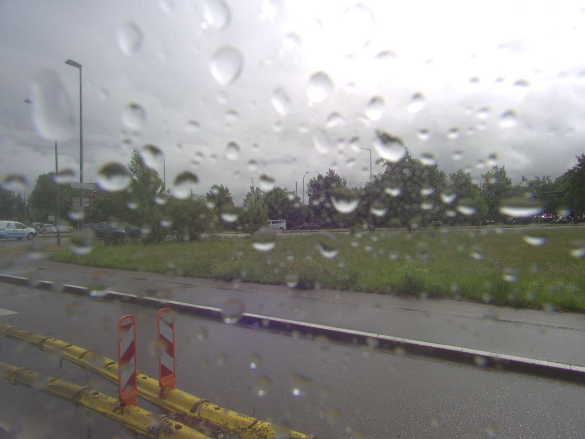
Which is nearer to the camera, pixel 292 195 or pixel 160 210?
pixel 160 210

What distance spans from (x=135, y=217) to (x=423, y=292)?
1928 cm

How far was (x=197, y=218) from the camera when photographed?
81.8 ft

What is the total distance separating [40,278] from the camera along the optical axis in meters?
9.82

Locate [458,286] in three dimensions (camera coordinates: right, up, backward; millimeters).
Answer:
(3134, -1227, -6763)

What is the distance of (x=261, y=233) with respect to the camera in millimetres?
29901

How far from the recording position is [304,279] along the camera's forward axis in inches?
305

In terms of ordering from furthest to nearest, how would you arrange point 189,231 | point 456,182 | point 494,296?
point 456,182 > point 189,231 > point 494,296

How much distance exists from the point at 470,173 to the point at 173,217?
224 feet

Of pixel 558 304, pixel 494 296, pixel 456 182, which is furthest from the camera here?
pixel 456 182

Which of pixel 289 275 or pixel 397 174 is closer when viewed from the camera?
pixel 289 275

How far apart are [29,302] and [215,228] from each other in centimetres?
1642

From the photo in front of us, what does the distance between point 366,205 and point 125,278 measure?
63.0 m

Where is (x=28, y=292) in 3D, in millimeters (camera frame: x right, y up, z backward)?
(-6289, -1666, -8518)

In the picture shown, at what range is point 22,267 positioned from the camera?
39.5 ft

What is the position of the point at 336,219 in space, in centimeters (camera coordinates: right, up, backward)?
(907, 0, -7364)

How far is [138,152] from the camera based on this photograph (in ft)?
76.9

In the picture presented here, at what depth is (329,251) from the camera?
53.6 ft

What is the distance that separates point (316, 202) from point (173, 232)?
153 feet

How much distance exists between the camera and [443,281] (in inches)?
292

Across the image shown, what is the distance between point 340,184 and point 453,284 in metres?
61.4

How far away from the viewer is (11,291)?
859 centimetres

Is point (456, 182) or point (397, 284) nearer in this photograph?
point (397, 284)
